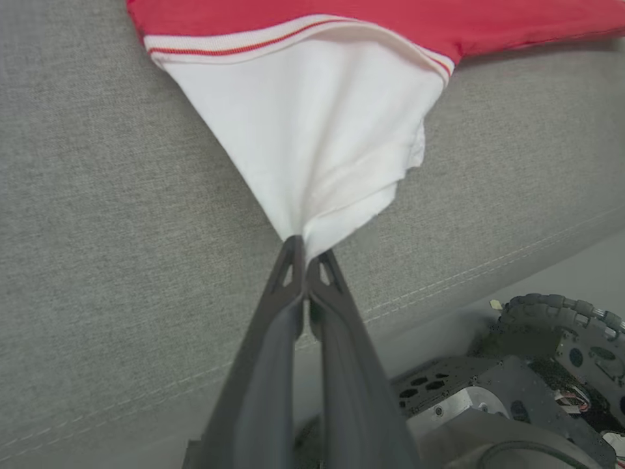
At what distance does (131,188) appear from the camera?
0.140 m

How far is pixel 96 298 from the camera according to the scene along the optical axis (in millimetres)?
131

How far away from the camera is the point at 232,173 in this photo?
0.514 feet

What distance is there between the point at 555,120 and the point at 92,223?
31.4cm

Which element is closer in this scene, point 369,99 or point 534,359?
point 369,99

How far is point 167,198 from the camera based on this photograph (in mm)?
145

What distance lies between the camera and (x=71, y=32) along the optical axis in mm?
140

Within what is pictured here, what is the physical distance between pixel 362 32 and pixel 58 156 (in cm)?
16.5

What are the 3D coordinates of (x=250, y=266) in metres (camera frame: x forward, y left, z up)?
(0.156, 0.031, -0.015)

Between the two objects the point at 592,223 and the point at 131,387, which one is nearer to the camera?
the point at 131,387

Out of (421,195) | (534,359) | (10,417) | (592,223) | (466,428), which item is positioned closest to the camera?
(10,417)

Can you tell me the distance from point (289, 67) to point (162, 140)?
0.073 meters

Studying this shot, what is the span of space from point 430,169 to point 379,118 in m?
0.059

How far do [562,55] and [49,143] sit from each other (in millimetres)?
365

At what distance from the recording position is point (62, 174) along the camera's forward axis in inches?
5.15

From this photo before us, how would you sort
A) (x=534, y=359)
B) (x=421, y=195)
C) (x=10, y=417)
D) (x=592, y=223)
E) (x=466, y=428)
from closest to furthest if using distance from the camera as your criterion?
(x=10, y=417), (x=421, y=195), (x=592, y=223), (x=466, y=428), (x=534, y=359)

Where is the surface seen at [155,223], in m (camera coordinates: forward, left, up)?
(0.142, 0.072, 0.005)

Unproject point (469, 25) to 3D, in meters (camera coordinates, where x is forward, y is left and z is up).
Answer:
(0.210, -0.105, 0.141)

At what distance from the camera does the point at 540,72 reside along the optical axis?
0.804 feet

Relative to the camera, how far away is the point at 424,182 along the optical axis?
195 mm

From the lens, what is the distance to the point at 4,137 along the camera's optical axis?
4.91 inches

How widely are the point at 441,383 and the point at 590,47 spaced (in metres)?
0.430

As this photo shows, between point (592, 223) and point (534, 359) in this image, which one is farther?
point (534, 359)
